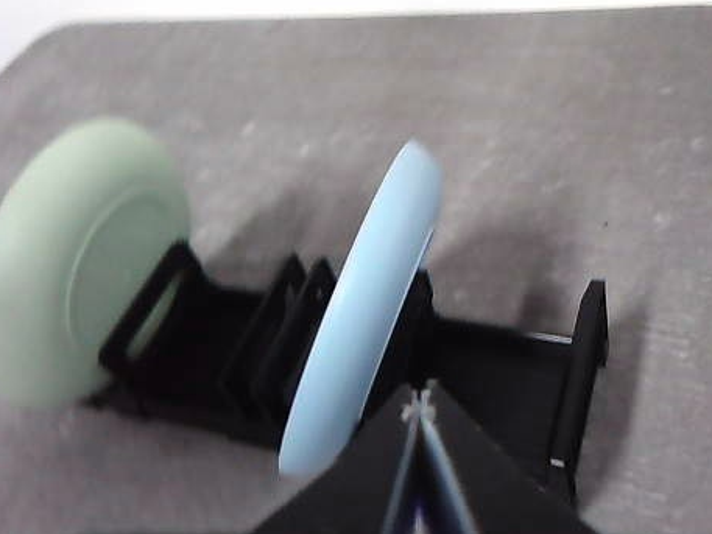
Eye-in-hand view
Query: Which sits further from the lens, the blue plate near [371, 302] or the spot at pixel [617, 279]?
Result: the spot at pixel [617, 279]
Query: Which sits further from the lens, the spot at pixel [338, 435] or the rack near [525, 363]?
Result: the rack near [525, 363]
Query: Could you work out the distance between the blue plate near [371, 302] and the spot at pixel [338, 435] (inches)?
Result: 3.1 inches
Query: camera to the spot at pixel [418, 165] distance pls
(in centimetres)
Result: 34.3 centimetres
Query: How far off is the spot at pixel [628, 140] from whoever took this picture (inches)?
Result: 22.1 inches
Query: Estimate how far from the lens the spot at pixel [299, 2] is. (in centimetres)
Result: 83.7 centimetres
